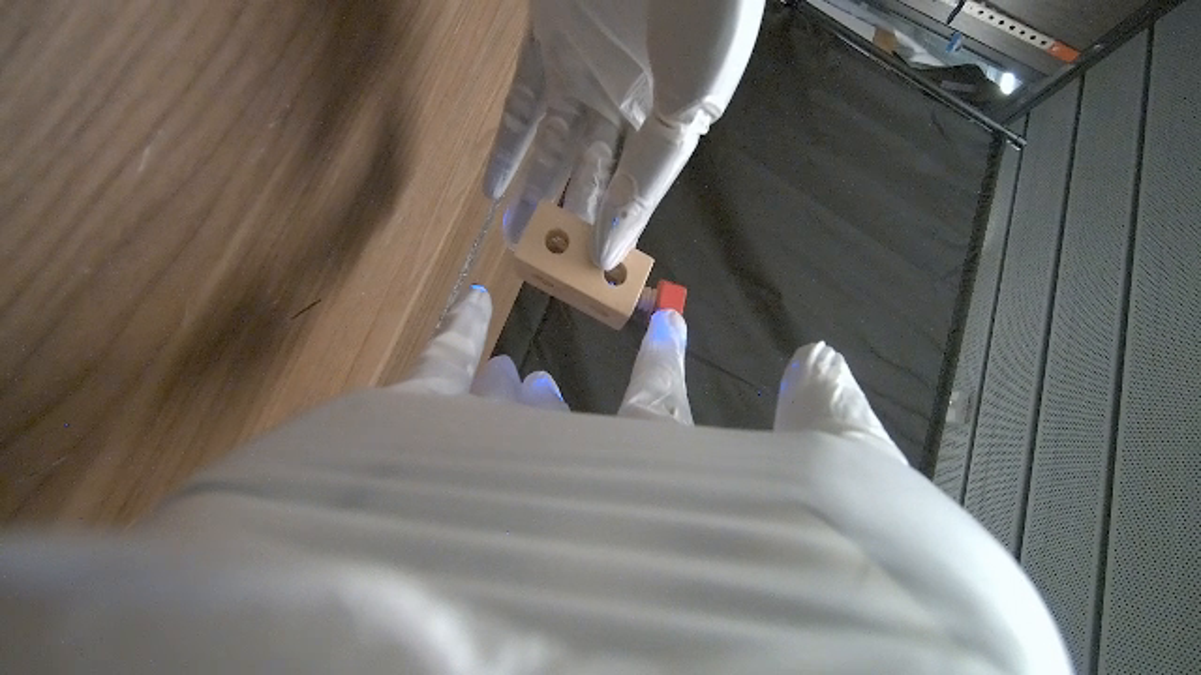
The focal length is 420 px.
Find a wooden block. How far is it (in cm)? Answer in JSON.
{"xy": [552, 263], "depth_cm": 19.3}
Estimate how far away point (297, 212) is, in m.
0.209
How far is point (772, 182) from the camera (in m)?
0.839
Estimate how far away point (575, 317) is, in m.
0.725
